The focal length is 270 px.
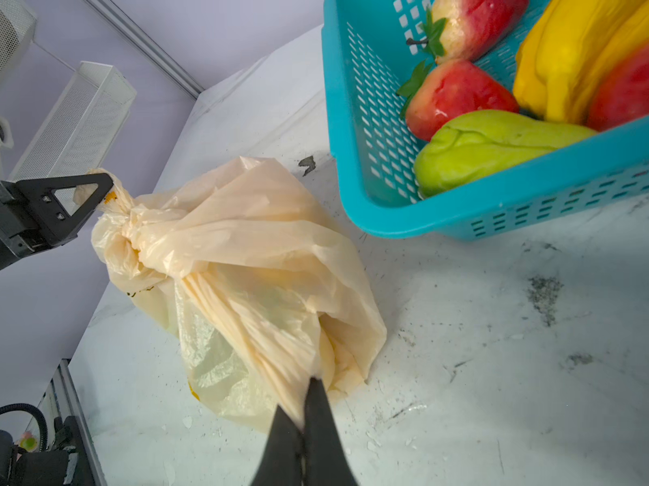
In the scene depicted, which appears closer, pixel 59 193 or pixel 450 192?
pixel 450 192

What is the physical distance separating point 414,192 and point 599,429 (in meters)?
0.143

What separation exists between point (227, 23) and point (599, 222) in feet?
2.149

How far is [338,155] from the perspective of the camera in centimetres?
15.9

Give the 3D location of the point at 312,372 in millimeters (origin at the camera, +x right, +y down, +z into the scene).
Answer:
(-5, 40, 92)

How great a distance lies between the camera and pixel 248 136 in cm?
46.3

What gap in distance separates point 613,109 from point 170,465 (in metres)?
0.445

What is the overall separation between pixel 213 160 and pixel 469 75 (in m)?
0.445

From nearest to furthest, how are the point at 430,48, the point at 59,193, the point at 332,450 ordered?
the point at 332,450 → the point at 430,48 → the point at 59,193

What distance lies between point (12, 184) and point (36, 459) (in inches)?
13.56

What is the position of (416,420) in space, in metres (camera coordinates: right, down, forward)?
(0.058, 0.106, 0.183)

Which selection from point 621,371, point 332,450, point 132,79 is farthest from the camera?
point 132,79

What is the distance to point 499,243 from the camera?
196mm

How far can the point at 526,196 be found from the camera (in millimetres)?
101

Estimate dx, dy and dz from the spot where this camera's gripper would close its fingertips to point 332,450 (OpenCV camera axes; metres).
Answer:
(0.011, -0.003, -0.031)

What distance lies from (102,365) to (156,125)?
0.551 m

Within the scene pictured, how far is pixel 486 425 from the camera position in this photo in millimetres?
166

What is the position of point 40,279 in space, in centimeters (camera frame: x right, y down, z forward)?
(-62.2, 7.6, 54.4)

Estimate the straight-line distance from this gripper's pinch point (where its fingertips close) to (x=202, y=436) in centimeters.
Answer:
25.4

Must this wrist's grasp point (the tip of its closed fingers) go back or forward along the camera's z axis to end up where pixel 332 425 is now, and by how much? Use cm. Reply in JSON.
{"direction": "back", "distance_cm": 2.4}

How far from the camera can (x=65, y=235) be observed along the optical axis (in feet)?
0.892

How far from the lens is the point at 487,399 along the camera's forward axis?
170mm

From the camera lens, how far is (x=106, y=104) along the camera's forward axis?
48.3 centimetres

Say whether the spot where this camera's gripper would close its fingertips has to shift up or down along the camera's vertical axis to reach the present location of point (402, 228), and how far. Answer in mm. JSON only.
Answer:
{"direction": "up", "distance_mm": 54}

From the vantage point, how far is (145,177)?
677mm

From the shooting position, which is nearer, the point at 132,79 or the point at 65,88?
the point at 65,88

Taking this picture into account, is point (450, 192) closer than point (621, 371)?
Yes
